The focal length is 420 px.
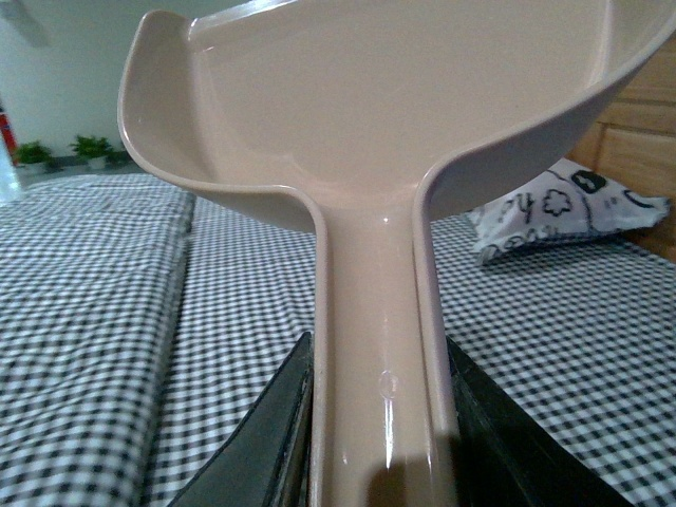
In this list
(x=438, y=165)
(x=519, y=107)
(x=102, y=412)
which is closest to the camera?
(x=438, y=165)

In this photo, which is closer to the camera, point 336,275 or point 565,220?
point 336,275

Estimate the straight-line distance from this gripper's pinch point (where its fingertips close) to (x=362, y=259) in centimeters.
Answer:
2.2

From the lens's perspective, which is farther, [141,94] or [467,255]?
[467,255]

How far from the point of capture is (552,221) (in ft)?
2.74

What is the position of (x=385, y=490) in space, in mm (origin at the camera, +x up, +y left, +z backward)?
(-42, -9, -76)

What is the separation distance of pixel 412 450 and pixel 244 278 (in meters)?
0.81

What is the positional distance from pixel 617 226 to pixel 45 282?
1091 millimetres

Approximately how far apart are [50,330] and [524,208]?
84.8cm

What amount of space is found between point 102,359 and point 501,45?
583 millimetres

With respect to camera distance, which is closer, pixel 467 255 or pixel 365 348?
pixel 365 348

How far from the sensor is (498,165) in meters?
0.11

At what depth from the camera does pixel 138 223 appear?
100.2cm

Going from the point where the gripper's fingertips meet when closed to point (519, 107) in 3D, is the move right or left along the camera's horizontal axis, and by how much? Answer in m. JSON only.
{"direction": "right", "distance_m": 0.064}

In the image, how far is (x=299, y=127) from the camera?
200 millimetres

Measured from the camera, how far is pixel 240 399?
1.888 ft

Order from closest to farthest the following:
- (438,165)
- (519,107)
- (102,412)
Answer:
(438,165) → (519,107) → (102,412)

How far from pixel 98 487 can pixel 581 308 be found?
29.12 inches

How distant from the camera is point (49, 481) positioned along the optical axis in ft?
1.32

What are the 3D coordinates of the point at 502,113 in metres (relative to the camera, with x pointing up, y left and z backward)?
(0.059, -0.067, -0.169)

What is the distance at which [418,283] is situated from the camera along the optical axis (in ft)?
0.30

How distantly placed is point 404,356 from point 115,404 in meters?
0.52

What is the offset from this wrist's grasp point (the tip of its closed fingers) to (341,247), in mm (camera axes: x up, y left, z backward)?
(24, 8, -5)

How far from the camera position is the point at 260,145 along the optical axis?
0.20 metres

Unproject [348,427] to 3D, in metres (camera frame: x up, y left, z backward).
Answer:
(-0.032, -0.002, -0.081)

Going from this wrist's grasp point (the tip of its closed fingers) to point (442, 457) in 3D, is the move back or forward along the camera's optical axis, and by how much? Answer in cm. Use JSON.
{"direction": "back", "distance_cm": 2.7}

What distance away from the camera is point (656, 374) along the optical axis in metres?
0.58
